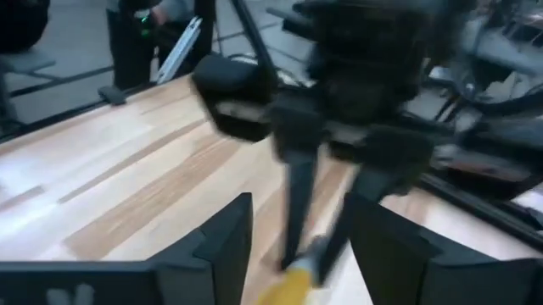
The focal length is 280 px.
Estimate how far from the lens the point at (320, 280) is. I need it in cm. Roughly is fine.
12 centimetres
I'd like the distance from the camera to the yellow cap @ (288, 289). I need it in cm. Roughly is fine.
11 centimetres
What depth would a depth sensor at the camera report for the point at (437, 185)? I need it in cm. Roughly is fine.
46 centimetres
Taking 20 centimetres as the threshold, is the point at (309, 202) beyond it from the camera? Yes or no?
no
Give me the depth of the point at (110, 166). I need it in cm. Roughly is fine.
37 centimetres
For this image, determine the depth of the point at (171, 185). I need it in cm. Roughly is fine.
36 centimetres
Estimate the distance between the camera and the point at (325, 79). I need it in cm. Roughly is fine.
15 centimetres
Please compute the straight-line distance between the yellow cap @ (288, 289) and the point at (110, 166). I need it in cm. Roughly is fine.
34 centimetres
